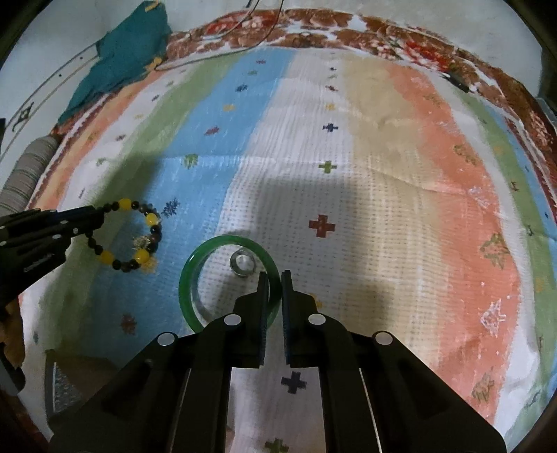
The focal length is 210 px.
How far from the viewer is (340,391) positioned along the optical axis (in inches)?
1.77

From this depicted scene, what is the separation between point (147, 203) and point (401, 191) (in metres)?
0.249

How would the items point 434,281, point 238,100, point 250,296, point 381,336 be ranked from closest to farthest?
point 381,336
point 250,296
point 434,281
point 238,100

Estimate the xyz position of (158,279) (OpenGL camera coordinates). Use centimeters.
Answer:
(-10.1, -4.3, -15.6)

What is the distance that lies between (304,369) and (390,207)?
140 mm

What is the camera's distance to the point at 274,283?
0.118 metres

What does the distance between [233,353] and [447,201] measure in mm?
218

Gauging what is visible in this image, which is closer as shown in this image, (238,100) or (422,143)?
(422,143)

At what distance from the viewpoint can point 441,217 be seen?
15.4cm

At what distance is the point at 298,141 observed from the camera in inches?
8.09

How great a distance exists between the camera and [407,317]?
0.124 meters

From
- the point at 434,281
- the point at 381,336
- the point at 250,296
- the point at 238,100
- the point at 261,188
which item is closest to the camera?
the point at 381,336

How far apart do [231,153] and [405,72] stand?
42.7 cm

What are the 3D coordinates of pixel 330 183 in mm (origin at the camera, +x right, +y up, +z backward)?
(45, 38, -178)

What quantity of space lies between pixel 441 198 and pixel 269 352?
20.2cm

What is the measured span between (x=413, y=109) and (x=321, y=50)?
292 millimetres

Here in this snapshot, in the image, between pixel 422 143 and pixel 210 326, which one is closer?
pixel 210 326

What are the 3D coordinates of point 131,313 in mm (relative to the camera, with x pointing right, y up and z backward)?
(-126, -73, -142)

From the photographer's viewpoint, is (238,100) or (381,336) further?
(238,100)

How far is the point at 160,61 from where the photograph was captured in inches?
18.31

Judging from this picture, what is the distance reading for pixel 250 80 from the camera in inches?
11.65

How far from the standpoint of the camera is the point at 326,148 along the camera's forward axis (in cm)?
19.7

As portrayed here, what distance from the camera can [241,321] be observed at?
0.076 meters
